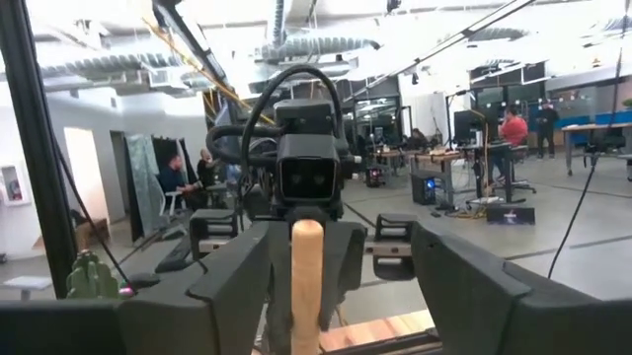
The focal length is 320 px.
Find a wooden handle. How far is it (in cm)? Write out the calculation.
Location: (308, 233)
Edges: (292, 287), (321, 288)
Apparent size = √((321 - 292)² + (288 - 287)²) = 29 px
True size ≈ 1.6 cm
Distance = focal length × true size / apparent size = 320 × 1.6 / 29 = 17.7 cm
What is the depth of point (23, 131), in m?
0.51
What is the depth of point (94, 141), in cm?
549.9
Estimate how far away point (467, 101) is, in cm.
569.2
